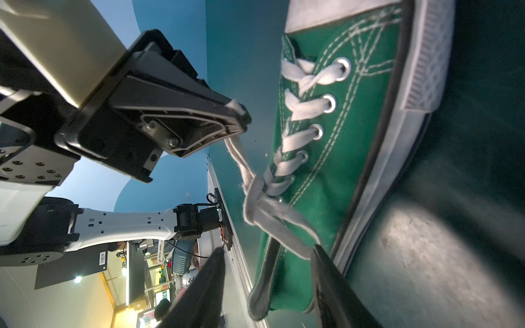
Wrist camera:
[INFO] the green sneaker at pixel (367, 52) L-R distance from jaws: 45 mm right
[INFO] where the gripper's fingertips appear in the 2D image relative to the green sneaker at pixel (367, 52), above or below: below
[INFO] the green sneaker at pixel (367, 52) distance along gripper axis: 24 mm
